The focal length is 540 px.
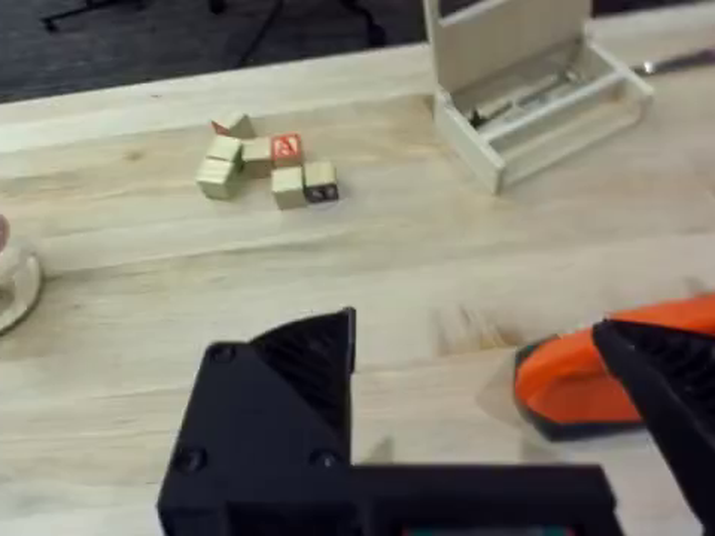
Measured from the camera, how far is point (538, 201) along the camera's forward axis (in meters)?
0.53

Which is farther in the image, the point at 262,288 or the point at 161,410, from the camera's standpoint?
the point at 262,288

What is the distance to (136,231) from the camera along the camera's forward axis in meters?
0.57

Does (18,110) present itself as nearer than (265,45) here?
Yes

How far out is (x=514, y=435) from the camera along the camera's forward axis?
42.2 centimetres

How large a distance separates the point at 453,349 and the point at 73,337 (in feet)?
1.16

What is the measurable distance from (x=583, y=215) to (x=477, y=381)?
0.20 metres

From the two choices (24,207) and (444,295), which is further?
(24,207)

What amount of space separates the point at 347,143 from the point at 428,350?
254mm

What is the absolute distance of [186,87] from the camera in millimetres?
674

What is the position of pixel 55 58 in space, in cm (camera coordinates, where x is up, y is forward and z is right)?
(84.6, 220.0, -122.0)

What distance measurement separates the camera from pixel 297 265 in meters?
0.52

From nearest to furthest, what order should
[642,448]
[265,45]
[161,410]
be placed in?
[642,448] < [161,410] < [265,45]

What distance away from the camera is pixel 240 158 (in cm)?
57.2

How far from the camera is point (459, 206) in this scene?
1.758 feet

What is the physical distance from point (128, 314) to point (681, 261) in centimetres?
50.8

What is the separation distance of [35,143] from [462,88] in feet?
1.66

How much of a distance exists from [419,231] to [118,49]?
211.9cm

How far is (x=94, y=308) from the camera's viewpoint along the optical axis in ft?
1.72

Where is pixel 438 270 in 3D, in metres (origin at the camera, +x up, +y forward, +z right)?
(-0.002, 0.503, 0.075)

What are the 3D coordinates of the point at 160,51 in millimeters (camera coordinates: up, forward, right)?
(853, 2146, -777)

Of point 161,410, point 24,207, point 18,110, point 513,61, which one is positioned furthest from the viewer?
point 18,110

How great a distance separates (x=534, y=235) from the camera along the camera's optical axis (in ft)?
1.67
